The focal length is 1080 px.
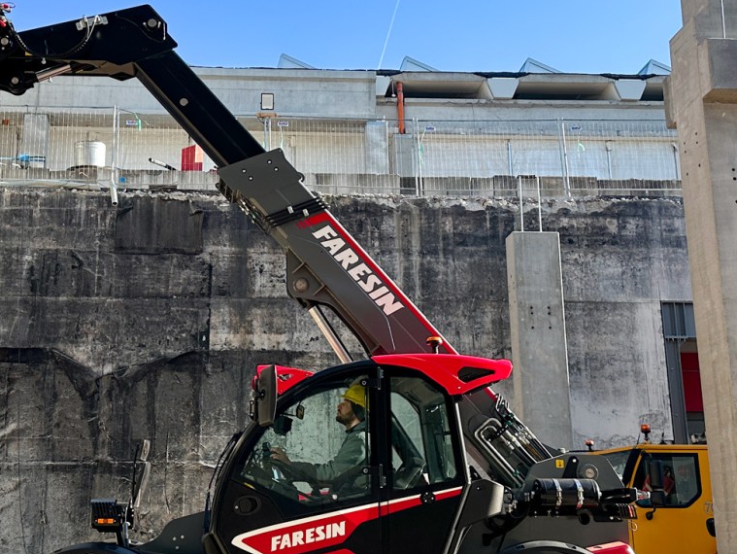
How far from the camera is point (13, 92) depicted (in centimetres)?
857

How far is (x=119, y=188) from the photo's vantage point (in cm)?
1815

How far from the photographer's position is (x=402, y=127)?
26792 millimetres

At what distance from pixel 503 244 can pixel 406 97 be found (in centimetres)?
1589

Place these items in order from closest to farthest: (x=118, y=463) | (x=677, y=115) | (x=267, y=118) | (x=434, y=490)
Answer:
(x=434, y=490)
(x=677, y=115)
(x=118, y=463)
(x=267, y=118)

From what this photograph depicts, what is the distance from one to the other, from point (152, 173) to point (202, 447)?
493cm

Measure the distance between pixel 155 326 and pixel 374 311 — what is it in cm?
942

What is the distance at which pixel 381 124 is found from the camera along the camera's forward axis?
2701 centimetres

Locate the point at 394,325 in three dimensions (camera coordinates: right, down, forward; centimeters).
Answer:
(20, 38, 862)

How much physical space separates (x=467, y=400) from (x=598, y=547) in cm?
173

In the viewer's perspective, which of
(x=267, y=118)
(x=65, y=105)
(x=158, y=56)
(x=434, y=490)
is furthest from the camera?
(x=65, y=105)

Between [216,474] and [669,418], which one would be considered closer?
[216,474]

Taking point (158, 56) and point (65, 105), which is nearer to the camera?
point (158, 56)

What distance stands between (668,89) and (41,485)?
36.0 feet

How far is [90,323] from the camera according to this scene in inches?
681

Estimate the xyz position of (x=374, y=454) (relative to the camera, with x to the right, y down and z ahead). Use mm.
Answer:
(28, 1012, 6205)

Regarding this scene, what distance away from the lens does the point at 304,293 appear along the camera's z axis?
8.90 metres

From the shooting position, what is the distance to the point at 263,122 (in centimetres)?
2277

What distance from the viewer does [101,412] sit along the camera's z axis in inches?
668

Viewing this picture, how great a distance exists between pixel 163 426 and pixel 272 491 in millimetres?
11366

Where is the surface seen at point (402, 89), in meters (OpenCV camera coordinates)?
(0.99, -5.56, 31.96)

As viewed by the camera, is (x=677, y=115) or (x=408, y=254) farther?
(x=408, y=254)

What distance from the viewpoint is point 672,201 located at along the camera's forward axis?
18819 millimetres
